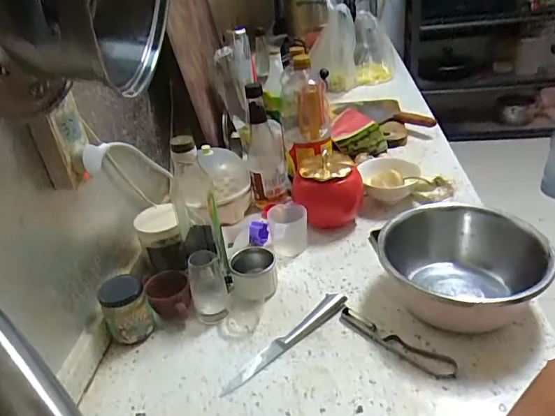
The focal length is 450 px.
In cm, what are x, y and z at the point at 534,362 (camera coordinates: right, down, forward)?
(30.6, 18.4, 54.1)

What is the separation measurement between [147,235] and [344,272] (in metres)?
0.316

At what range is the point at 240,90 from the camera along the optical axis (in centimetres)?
97.1

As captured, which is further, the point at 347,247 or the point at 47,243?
the point at 347,247

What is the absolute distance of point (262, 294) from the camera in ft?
2.251

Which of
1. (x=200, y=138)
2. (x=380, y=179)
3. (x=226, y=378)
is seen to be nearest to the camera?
(x=226, y=378)

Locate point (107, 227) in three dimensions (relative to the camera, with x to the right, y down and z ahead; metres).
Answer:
(-0.258, 0.030, 0.689)

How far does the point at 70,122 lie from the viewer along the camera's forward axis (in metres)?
0.537

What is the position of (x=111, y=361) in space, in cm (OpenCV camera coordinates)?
(-22.5, 20.8, 61.6)

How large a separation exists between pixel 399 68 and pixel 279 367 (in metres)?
1.433

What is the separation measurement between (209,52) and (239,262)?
0.511m

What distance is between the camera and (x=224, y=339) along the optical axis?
0.627 meters

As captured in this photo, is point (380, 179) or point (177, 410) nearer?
point (177, 410)

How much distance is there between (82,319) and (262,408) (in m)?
0.262

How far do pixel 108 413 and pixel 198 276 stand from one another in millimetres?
200

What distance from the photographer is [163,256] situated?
720mm

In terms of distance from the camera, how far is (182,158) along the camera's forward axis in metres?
0.598

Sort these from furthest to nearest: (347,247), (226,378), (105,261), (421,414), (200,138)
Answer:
1. (200,138)
2. (347,247)
3. (105,261)
4. (226,378)
5. (421,414)

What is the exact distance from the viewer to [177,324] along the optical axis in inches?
25.98

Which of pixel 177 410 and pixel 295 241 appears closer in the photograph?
pixel 177 410

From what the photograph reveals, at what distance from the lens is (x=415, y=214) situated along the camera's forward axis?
0.696 metres

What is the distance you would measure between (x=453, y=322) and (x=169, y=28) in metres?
0.679

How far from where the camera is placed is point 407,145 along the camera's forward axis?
1135 millimetres
